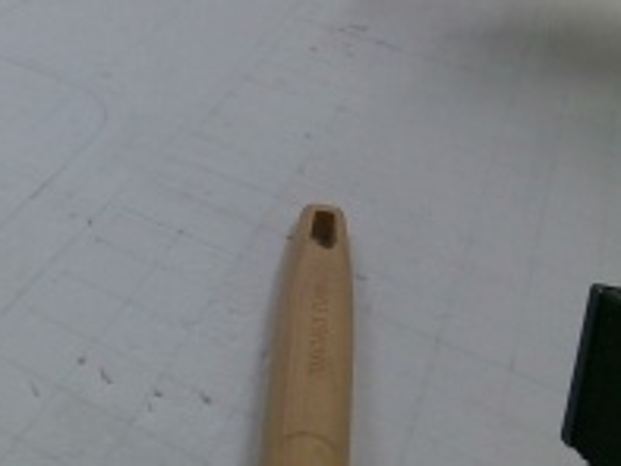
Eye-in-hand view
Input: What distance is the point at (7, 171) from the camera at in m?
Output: 0.25 metres from the camera.
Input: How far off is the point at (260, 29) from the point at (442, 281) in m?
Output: Roughly 0.19 metres.
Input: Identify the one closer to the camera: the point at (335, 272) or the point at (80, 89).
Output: the point at (335, 272)
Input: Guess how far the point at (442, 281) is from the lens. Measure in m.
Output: Maybe 0.26 metres.
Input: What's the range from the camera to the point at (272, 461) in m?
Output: Looks like 0.17 metres.
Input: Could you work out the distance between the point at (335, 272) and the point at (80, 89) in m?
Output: The distance is about 0.15 metres.
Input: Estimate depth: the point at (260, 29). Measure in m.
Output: Somewhere near 0.38 metres.
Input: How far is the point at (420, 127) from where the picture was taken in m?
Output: I'd estimate 0.34 metres.
